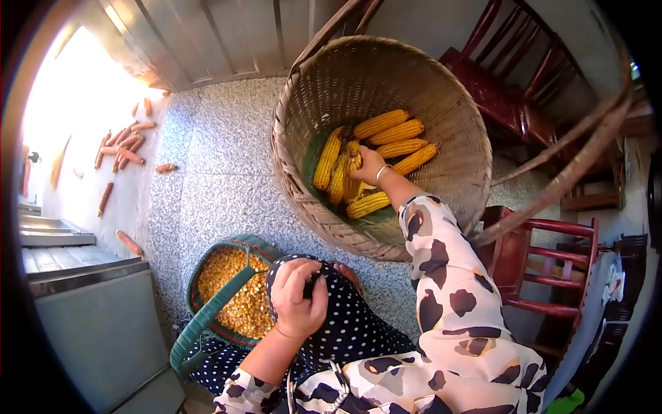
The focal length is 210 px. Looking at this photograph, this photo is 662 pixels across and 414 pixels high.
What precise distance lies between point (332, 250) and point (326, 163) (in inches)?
11.39

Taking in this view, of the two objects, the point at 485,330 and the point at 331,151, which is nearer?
the point at 485,330

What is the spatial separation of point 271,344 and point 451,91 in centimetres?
65.8

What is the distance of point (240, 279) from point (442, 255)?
29.9cm

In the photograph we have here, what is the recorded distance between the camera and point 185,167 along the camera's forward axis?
2.113 feet

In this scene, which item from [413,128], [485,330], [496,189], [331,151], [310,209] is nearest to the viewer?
[485,330]

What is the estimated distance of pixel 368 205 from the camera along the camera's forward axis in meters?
0.657

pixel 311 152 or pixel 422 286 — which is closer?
pixel 422 286

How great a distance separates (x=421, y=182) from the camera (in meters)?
0.667

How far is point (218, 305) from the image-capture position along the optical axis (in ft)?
0.760

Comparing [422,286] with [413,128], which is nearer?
[422,286]

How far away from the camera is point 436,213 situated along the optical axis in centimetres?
29.1

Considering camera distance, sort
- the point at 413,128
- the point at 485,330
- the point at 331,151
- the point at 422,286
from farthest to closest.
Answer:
the point at 331,151 → the point at 413,128 → the point at 422,286 → the point at 485,330

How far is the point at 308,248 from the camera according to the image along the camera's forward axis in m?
0.697

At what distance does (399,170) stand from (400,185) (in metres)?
0.325

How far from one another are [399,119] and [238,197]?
0.589 meters

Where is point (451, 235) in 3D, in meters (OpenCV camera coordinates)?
(0.140, 0.045, 0.245)

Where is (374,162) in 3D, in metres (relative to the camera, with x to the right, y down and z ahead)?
(0.068, -0.083, 0.449)

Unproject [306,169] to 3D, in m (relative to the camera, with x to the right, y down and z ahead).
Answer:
(-0.118, -0.103, 0.677)

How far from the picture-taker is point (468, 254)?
21.5cm

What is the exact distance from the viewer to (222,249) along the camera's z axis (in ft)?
1.581

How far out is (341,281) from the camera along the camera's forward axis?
13.57 inches

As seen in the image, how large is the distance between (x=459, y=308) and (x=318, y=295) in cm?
17.3
